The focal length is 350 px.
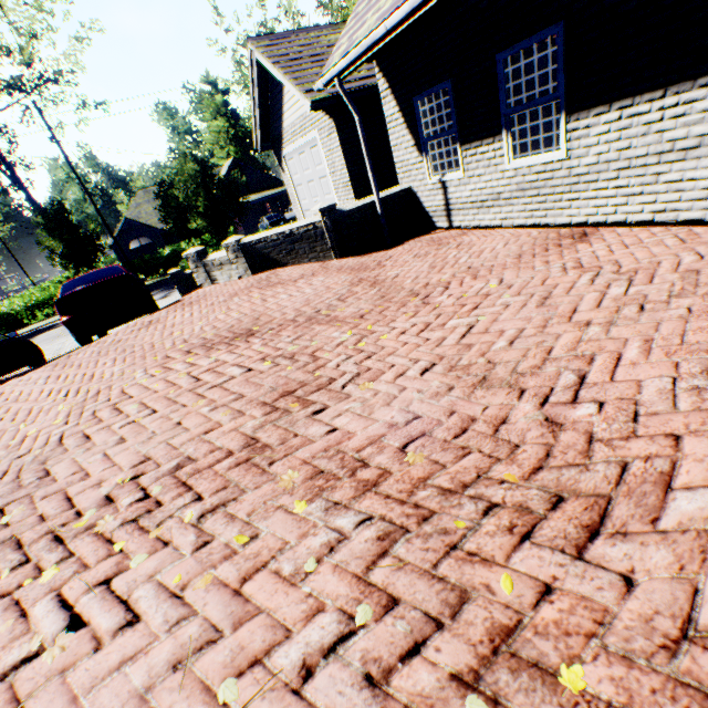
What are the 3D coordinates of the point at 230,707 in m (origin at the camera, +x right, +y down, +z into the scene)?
(-0.49, 1.39, 1.39)

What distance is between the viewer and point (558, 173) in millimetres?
5402

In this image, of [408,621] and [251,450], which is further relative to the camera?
[251,450]

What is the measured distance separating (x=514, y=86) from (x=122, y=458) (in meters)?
7.35

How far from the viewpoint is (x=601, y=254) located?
439 centimetres

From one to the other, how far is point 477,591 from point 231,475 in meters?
1.76

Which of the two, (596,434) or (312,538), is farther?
(596,434)

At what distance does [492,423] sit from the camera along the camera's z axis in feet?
7.87

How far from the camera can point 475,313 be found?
12.8 feet

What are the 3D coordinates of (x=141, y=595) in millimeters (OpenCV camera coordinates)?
(-1145, 1300, 1903)

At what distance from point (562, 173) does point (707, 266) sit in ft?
8.76

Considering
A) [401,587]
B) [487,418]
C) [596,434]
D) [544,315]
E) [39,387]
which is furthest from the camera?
[39,387]

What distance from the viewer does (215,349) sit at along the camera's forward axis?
15.6 feet

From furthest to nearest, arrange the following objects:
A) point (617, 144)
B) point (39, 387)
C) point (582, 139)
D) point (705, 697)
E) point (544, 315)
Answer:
point (39, 387)
point (582, 139)
point (617, 144)
point (544, 315)
point (705, 697)

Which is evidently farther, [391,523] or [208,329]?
[208,329]

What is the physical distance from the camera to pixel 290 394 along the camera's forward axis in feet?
10.9

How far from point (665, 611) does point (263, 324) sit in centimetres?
480

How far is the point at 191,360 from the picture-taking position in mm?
4609

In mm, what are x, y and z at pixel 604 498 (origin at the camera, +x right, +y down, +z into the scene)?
(1248, 719, 1763)

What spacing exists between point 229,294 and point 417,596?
22.3 ft

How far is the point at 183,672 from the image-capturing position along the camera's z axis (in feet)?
5.05

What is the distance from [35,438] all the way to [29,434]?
0.26 meters

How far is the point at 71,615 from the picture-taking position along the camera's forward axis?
190cm
